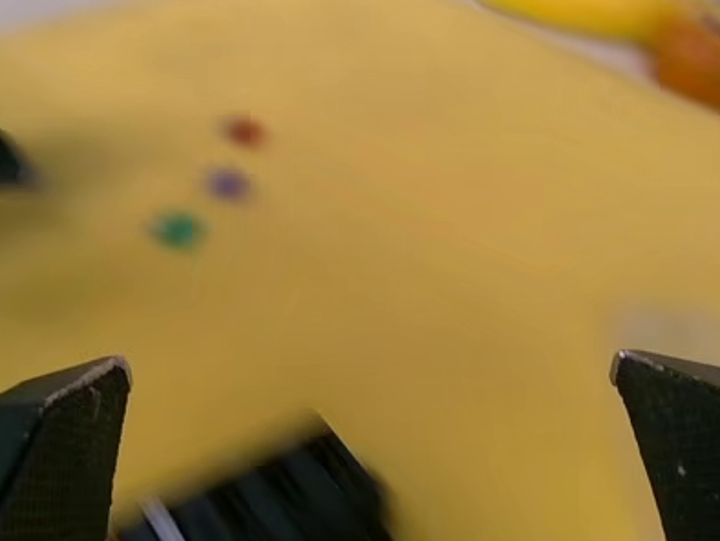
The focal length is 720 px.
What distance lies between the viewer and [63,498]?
74 mm

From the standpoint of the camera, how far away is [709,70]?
1.569 ft

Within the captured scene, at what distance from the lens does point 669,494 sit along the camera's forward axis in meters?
0.092

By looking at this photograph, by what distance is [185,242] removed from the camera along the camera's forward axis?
1.029ft

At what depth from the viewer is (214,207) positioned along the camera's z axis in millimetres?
335

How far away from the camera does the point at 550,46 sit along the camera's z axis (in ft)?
1.619

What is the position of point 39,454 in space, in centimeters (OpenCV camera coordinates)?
(-3.1, 1.8, 6.8)

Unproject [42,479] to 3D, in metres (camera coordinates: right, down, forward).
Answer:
(-0.032, 0.021, 0.068)

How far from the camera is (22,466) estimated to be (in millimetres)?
64

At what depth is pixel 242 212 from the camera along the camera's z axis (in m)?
0.334

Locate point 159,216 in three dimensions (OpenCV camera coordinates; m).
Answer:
(-0.091, -0.024, 0.325)

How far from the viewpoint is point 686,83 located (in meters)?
0.485
